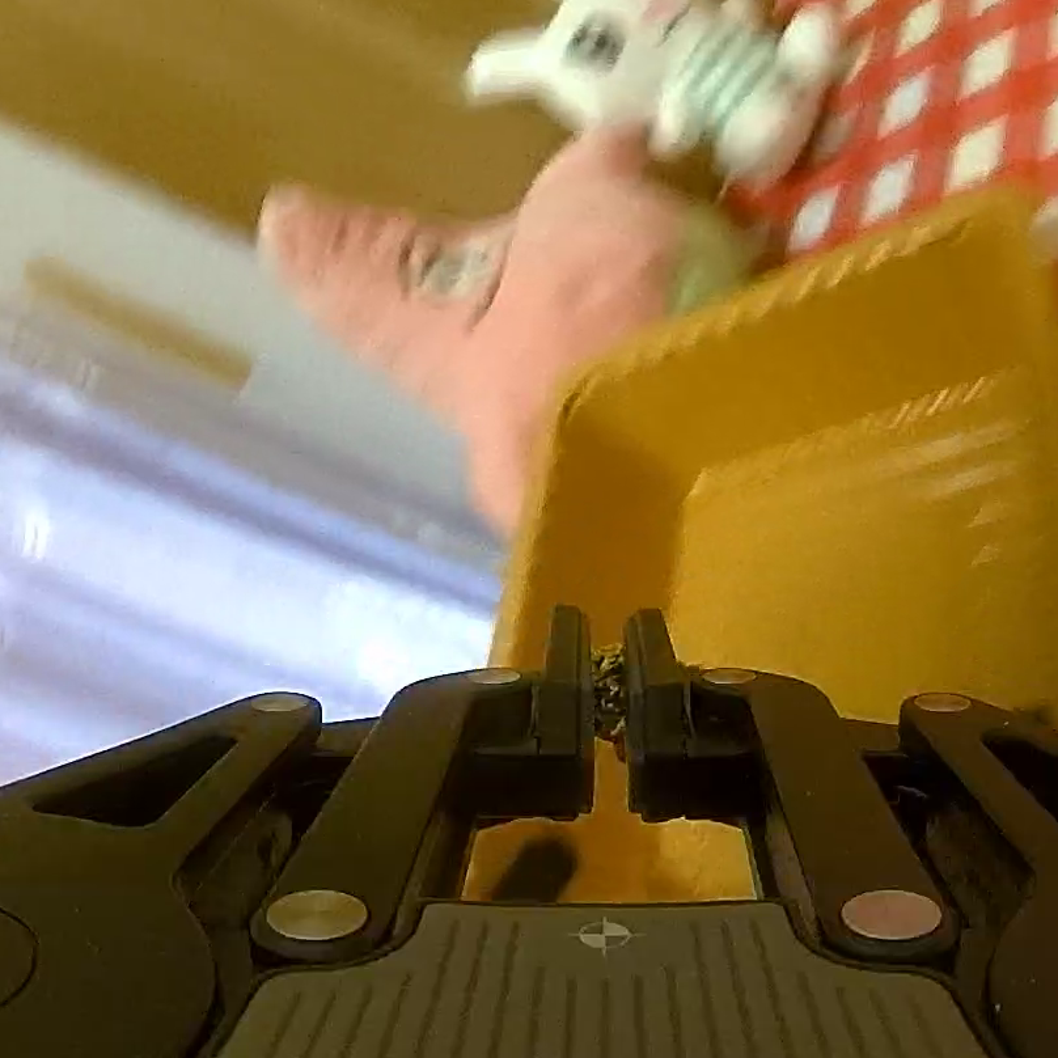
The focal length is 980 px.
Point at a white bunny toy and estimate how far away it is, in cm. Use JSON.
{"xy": [638, 45], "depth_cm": 49.1}
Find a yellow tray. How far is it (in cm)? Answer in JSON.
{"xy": [834, 470], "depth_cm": 37.1}
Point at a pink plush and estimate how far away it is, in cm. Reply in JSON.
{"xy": [477, 316], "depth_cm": 43.3}
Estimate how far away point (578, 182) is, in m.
0.475
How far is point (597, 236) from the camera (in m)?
0.430
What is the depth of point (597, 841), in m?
0.334
